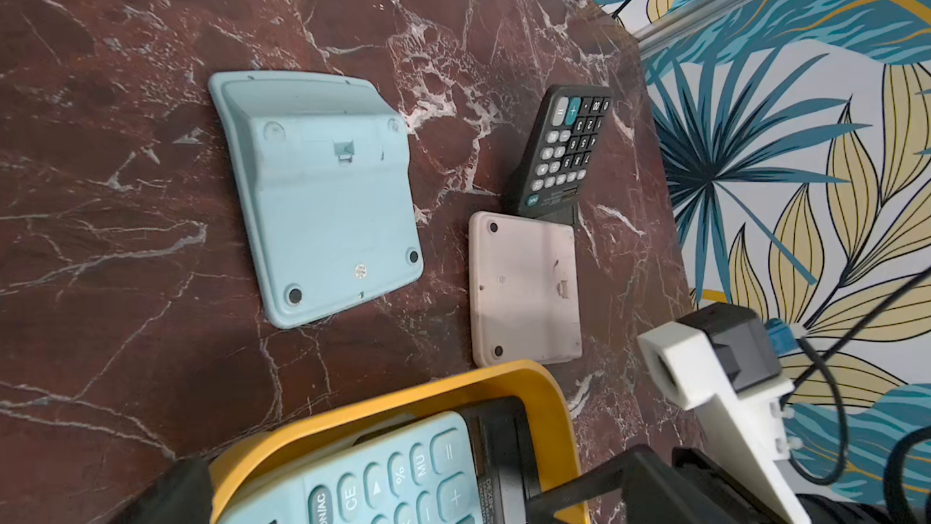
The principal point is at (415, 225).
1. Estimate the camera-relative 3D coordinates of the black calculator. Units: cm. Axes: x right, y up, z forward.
(12.3, 4.5, 40.4)
